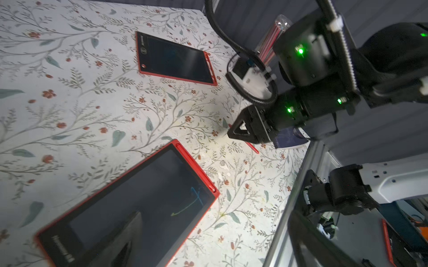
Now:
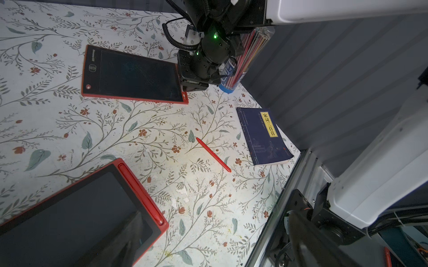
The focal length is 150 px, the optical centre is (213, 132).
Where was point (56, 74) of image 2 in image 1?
[115, 67]
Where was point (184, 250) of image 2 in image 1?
[232, 212]
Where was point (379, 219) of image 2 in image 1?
moved
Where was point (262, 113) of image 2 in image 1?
hidden
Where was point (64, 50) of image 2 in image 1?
[116, 45]
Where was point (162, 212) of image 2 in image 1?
[213, 183]
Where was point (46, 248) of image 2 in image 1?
[140, 204]
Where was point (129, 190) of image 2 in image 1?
[187, 164]
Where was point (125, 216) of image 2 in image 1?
[188, 184]
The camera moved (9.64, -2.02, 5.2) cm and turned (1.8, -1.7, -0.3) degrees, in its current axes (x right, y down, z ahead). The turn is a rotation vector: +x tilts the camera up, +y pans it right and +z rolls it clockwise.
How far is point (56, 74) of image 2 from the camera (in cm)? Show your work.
Same point in image 1: (115, 67)
Lens distortion: small
With the camera's turn undone = (115, 67) rotated by (-1.8, 1.7, 0.3) degrees = (123, 73)
Disparity in x = 123 - 56 = 67 px
Pixels from centre = 123 - 213 = -90 px
Depth = (focal length · move right - pixels from centre · move ahead) / disparity = (150 · 9.64 - (-90) · 5.2) / 67 = (1446 - (-468)) / 67 = 1914 / 67 = 28.6 cm
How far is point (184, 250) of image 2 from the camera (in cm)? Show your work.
Same point in image 1: (232, 212)
Lens distortion: small, but non-square pixels can throw off triangulation
Depth by eye ≈ 25.0 cm
